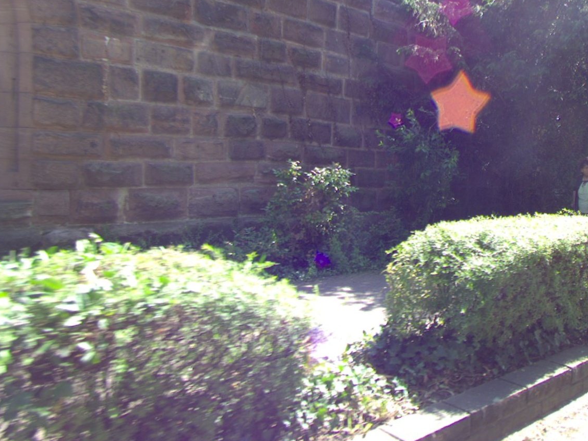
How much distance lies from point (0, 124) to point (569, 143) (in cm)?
1000

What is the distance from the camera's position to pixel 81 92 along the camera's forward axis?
7.12m

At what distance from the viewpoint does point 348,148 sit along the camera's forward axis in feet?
32.4

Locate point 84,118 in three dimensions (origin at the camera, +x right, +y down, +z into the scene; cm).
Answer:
(-275, -132, 719)

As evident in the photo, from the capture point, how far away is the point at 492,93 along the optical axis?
10.1 metres

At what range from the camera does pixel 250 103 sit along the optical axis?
8.58 meters

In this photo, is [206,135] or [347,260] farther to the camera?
[206,135]

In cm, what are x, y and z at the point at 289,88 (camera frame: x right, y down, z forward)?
(-7, -222, 899)

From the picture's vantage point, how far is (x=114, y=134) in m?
7.45

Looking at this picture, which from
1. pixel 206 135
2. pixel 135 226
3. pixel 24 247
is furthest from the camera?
pixel 206 135

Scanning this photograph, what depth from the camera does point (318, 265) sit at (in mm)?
7516

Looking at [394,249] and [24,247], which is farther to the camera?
[394,249]

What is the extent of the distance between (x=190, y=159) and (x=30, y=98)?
220cm

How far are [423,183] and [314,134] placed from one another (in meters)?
2.23

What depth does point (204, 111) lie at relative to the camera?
26.7 feet

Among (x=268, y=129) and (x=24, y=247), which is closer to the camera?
(x=24, y=247)

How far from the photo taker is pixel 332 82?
9.51 meters

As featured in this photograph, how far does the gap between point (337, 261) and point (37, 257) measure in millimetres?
3868

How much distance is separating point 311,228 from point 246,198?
157 cm

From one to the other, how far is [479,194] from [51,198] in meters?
9.30

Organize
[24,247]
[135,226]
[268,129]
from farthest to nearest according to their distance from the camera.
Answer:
1. [268,129]
2. [135,226]
3. [24,247]

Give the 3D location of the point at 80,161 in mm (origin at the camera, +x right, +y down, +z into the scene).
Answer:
(-2795, -774, 7214)

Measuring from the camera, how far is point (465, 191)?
39.2 ft
